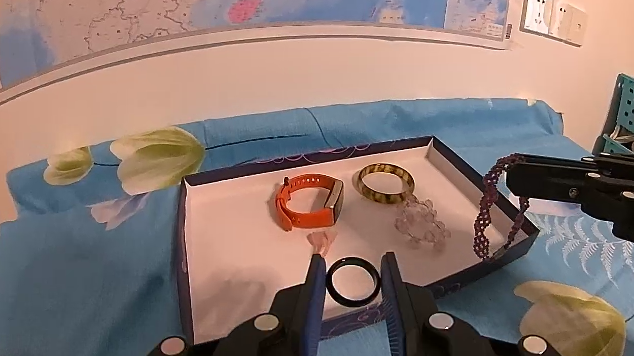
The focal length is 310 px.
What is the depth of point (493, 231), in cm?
29.3
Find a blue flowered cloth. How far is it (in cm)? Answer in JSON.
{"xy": [91, 269], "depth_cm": 20.2}
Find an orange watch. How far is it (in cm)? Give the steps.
Position in the image: (327, 216)
Edges: (275, 205), (342, 197)
Apparent size = √((342 − 275)² + (205 − 197)²) = 67 px
True size ≈ 6.1 cm
Distance from the camera = focal length × true size / apparent size = 310 × 6.1 / 67 = 28.2 cm
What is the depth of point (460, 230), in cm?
29.1
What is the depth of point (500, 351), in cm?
7.0
